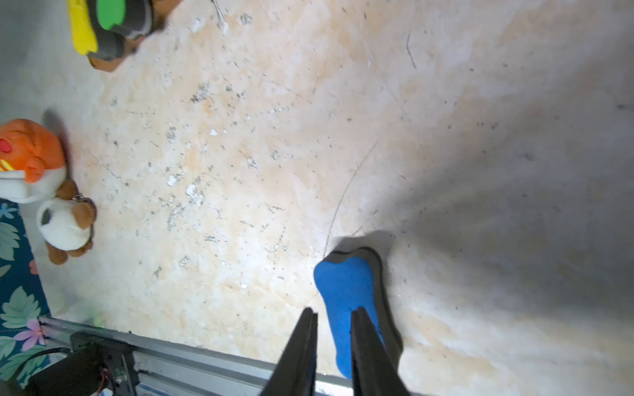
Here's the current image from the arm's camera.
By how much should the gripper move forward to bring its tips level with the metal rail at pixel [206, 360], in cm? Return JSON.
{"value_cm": 7.1}

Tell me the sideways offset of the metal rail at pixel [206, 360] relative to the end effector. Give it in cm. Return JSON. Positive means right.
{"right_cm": -12.8}

